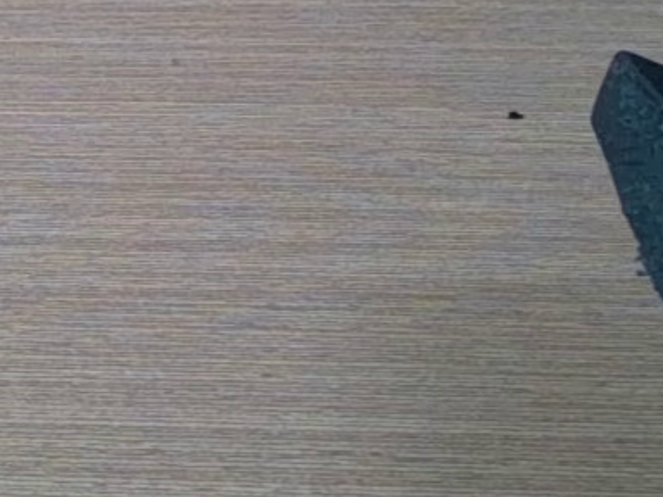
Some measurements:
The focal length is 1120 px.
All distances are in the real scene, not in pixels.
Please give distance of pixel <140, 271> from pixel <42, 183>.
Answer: 2.4 centimeters
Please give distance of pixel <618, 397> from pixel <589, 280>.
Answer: 2.0 centimeters
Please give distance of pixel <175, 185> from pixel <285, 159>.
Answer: 1.9 centimeters
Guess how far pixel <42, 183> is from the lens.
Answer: 17.7 centimeters
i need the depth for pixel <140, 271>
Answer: 17.0 centimeters
